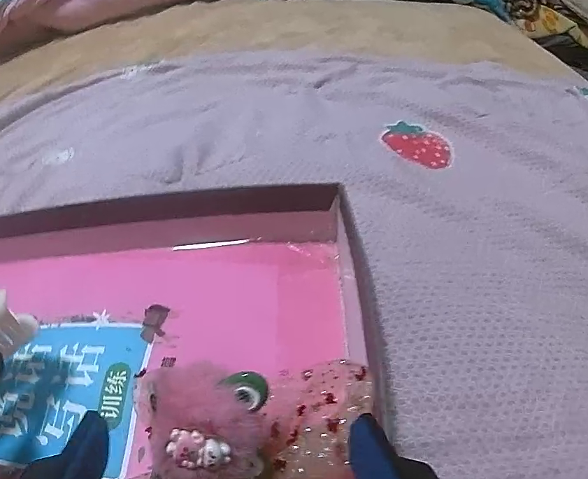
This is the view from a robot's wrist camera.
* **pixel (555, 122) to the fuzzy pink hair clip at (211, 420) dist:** 17.4 inches.
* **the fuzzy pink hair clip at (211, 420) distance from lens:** 4.4 inches.
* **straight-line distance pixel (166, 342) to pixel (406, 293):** 4.9 inches.
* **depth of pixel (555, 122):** 15.0 inches.
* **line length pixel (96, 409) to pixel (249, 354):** 3.0 inches.
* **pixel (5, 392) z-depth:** 6.8 inches.
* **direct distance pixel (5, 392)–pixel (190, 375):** 5.1 inches.
